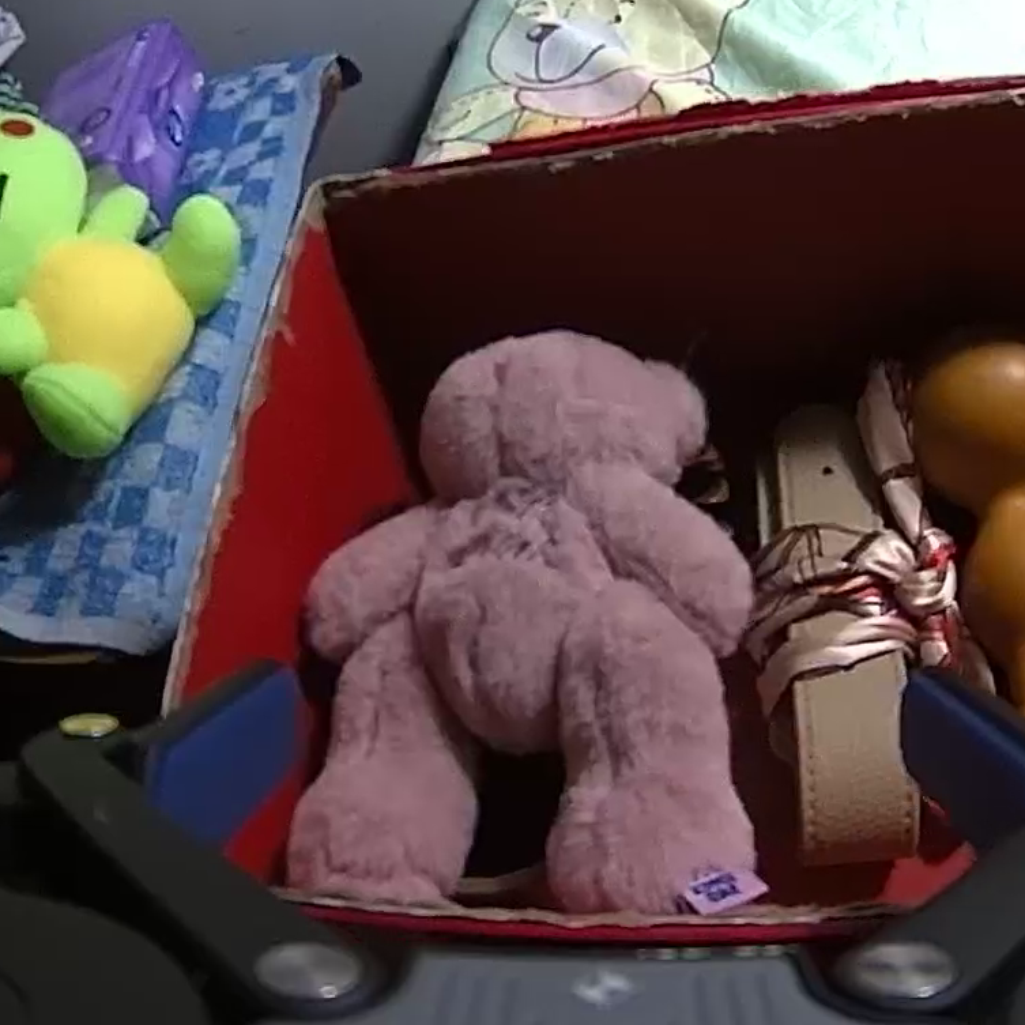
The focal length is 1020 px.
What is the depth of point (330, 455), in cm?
25.7
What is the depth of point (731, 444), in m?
0.315
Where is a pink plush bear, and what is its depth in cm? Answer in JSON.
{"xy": [561, 606], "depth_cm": 21.3}
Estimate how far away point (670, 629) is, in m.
0.207
